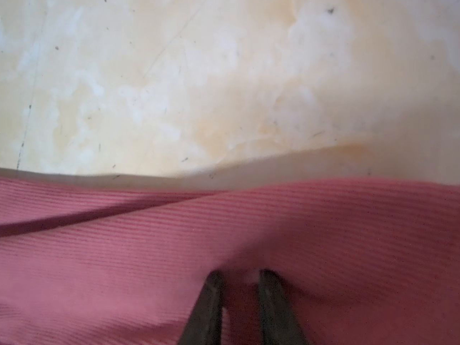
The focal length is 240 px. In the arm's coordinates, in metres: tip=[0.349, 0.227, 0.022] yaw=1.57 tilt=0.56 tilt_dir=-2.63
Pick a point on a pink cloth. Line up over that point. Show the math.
Pink cloth: pixel (46, 278)
Going straight down, the gripper lands at: (239, 288)
Error right in the image ≈ -0.096 m
Error up in the image ≈ -0.004 m
Image right, in the arm's axes = (cos(yaw), sin(yaw)) = (cos(1.57), sin(1.57)) = (0.001, 1.000)
Image up, in the arm's axes = (-sin(yaw), cos(yaw)) = (-1.000, 0.001)
Move = error right · image right + error up · image up = -0.096 · (0.001, 1.000) + (-0.004) · (-1.000, 0.001) = (0.004, -0.096) m
Goal = tip + move = (0.349, 0.227) + (0.004, -0.096) = (0.353, 0.131) m
Distance to move = √(0.004² + (-0.096)²) = 0.096 m
Lined up before moving (within 0.02 m)? 0.096 ≥ 0.02, so no
